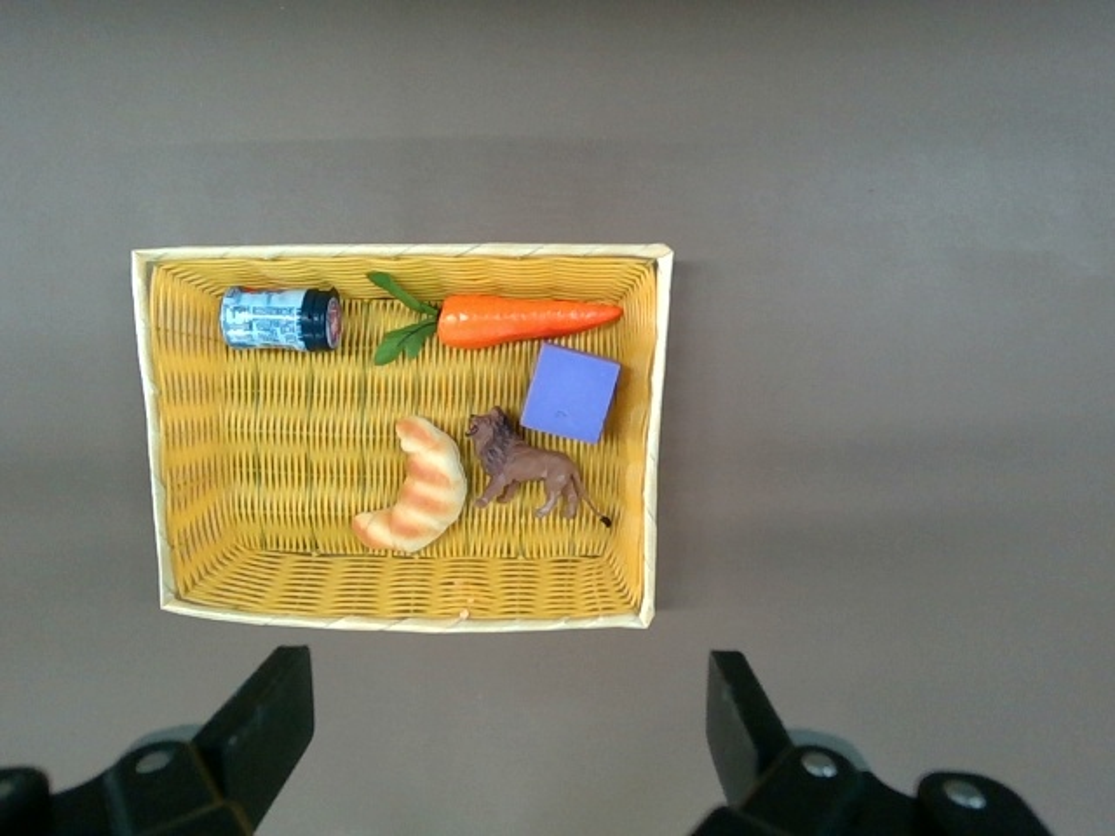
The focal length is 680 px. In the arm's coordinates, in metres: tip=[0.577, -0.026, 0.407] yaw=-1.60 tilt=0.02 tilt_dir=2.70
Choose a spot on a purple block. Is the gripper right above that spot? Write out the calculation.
Purple block: at (570, 392)
Going straight down, the gripper lands at: (548, 428)
Gap right in the picture ≈ 0.017 m
Gap up in the picture ≈ 0.034 m
Picture right, in the arm's axes = (cos(yaw), sin(yaw)) = (cos(-1.60), sin(-1.60)) = (-0.029, -1.000)
Picture up, in the arm's axes = (-sin(yaw), cos(yaw)) = (1.000, -0.029)
Move = gap right × picture right + gap up × picture up = 0.017 × (-0.029, -1.000) + 0.034 × (1.000, -0.029) = (0.034, -0.018) m
New position = tip + move = (0.577, -0.026) + (0.034, -0.018) = (0.611, -0.044) m
Distance to move = √(0.034² + (-0.018)²) = 0.038 m
Lined up (within 0.02 m)? 0.038 ≥ 0.02, so no
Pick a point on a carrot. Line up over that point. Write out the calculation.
Carrot: at (471, 321)
Going straight down, the gripper lands at: (548, 428)
Gap right in the picture ≈ -0.058 m
Gap up in the picture ≈ 0.086 m
Picture right, in the arm's axes = (cos(yaw), sin(yaw)) = (cos(-1.60), sin(-1.60)) = (-0.029, -1.000)
Picture up, in the arm's axes = (-sin(yaw), cos(yaw)) = (1.000, -0.029)
Move = gap right × picture right + gap up × picture up = -0.058 × (-0.029, -1.000) + 0.086 × (1.000, -0.029) = (0.088, 0.056) m
New position = tip + move = (0.577, -0.026) + (0.088, 0.056) = (0.665, 0.030) m
Distance to move = √(0.088² + 0.056²) = 0.104 m
Lined up before moving (within 0.02 m)? 0.104 ≥ 0.02, so no
